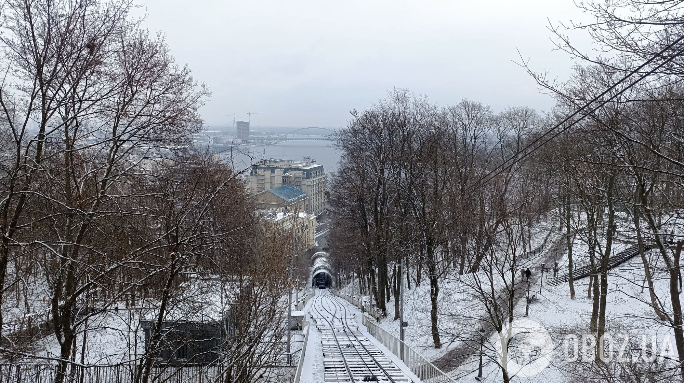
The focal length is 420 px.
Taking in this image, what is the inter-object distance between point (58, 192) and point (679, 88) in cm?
1195

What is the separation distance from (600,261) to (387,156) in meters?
9.93

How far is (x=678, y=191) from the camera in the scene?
36.2 feet

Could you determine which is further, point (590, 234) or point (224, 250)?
point (590, 234)

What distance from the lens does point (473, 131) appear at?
115 ft

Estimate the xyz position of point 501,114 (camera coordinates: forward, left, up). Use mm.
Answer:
(41406, -15677, 7595)

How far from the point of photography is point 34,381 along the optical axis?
888 centimetres

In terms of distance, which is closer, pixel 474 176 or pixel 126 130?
pixel 126 130

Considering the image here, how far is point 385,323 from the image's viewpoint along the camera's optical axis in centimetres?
2284

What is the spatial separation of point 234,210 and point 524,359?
389 inches

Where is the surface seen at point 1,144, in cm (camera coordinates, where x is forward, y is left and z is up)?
(727, 587, 80)

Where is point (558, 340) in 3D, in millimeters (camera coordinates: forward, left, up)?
(12516, -6421, -4434)

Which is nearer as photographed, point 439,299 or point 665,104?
point 665,104

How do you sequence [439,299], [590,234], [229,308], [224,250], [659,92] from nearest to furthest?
[224,250] → [659,92] → [229,308] → [590,234] → [439,299]

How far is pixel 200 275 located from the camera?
20.3 feet

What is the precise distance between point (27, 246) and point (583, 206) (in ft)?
50.9

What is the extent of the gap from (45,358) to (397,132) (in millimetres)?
18072

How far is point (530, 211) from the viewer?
15570mm

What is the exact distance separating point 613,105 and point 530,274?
10121mm

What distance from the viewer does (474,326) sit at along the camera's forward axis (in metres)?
18.1

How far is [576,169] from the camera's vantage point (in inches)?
476

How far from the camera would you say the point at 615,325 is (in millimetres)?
10812

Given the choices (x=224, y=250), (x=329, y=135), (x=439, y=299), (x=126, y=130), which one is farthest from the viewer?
(x=329, y=135)
